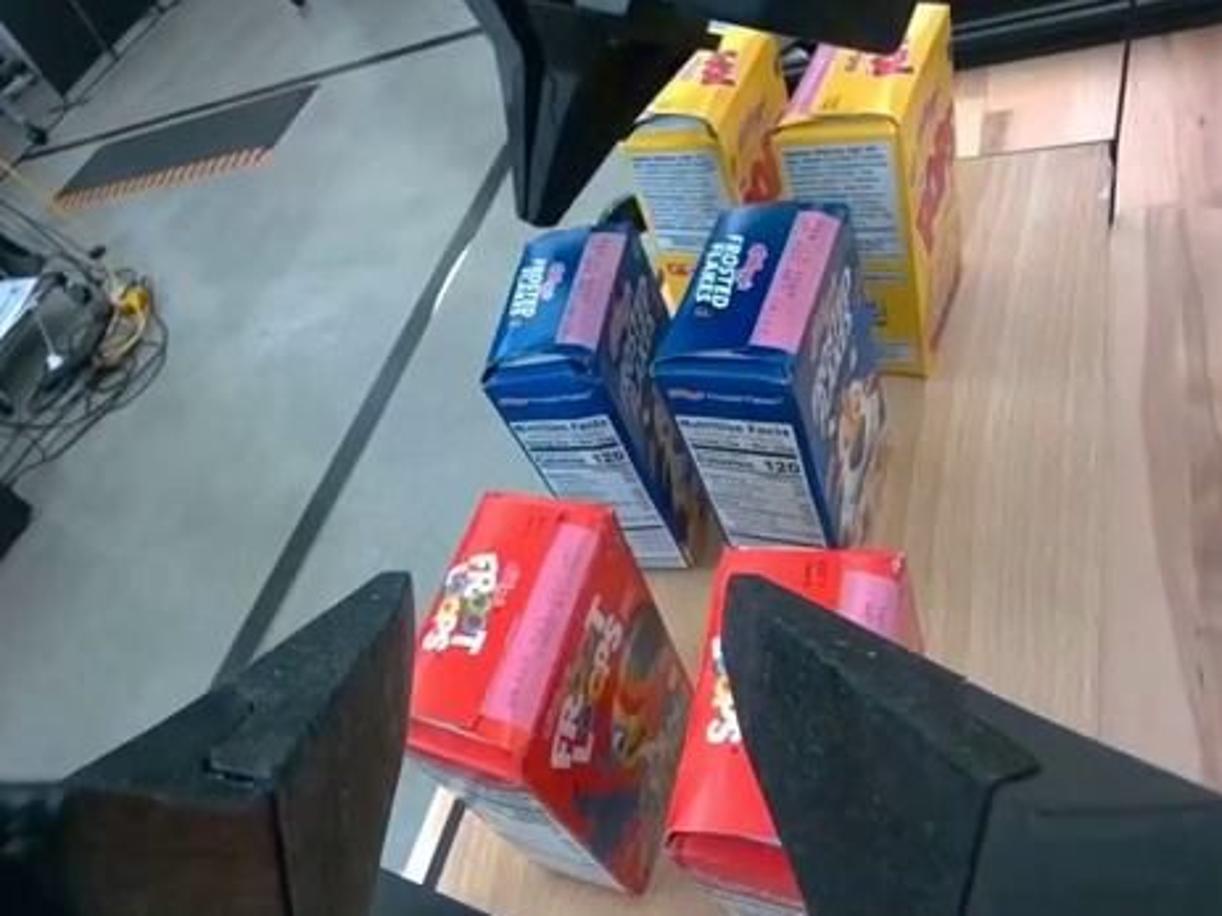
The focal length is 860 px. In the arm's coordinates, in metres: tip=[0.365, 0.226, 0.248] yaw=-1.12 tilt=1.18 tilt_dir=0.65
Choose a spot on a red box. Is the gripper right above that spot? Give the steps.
Red box: pixel (724, 838)
Where the gripper would land: (733, 832)
Error right in the image ~ -0.004 m
Error up in the image ~ 0.002 m
Image right, in the arm's axes = (cos(yaw), sin(yaw)) = (cos(-1.12), sin(-1.12)) = (0.436, -0.900)
Image up, in the arm's axes = (-sin(yaw), cos(yaw)) = (0.900, 0.436)
Move = error right * image right + error up * image up = -0.004 * (0.436, -0.900) + 0.002 * (0.900, 0.436) = (0.000, 0.004) m
New position = tip + move = (0.365, 0.226) + (0.000, 0.004) = (0.365, 0.230) m
Length of the move = sqrt(0.000**2 + 0.004**2) = 0.004 m
Lined up (within 0.02 m)? 0.004 < 0.02, so yes
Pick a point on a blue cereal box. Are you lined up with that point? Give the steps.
Blue cereal box: pixel (764, 357)
Where the gripper would land: (733, 832)
Error right in the image ~ 0.033 m
Error up in the image ~ 0.119 m
Image right, in the arm's axes = (cos(yaw), sin(yaw)) = (cos(-1.12), sin(-1.12)) = (0.436, -0.900)
Image up, in the arm's axes = (-sin(yaw), cos(yaw)) = (0.900, 0.436)
Move = error right * image right + error up * image up = 0.033 * (0.436, -0.900) + 0.119 * (0.900, 0.436) = (0.121, 0.022) m
New position = tip + move = (0.365, 0.226) + (0.121, 0.022) = (0.486, 0.248) m
Length of the move = sqrt(0.121**2 + 0.022**2) = 0.123 m
Lined up (within 0.02 m)? 0.123 >= 0.02, so no
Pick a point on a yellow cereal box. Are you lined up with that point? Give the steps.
Yellow cereal box: pixel (700, 143)
Where the gripper would land: (733, 832)
Error right in the image ~ 0.039 m, after correcting for the viewing angle (in raw pixels, the point is left of the landing spot)
Error up in the image ~ 0.237 m
Image right, in the arm's axes = (cos(yaw), sin(yaw)) = (cos(-1.12), sin(-1.12)) = (0.436, -0.900)
Image up, in the arm's axes = (-sin(yaw), cos(yaw)) = (0.900, 0.436)
Move = error right * image right + error up * image up = 0.039 * (0.436, -0.900) + 0.237 * (0.900, 0.436) = (0.230, 0.068) m
New position = tip + move = (0.365, 0.226) + (0.230, 0.068) = (0.595, 0.294) m
Length of the move = sqrt(0.230**2 + 0.068**2) = 0.240 m
Lined up (within 0.02 m)? 0.240 >= 0.02, so no
